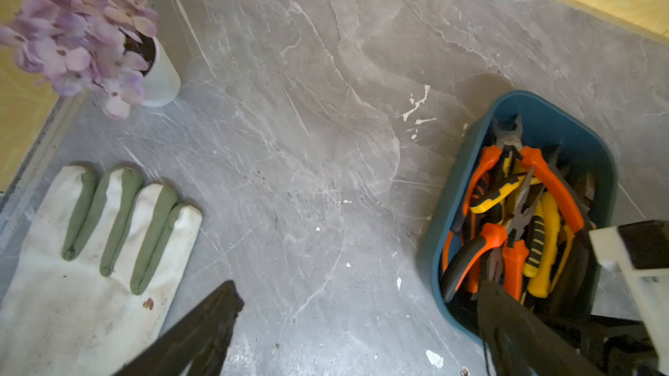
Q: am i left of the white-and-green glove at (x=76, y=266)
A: No
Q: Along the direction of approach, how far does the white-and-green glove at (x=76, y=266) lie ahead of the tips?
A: 9.8 centimeters
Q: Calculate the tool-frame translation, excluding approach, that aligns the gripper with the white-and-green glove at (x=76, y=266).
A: Left 25.8 centimeters / down 10.1 centimeters
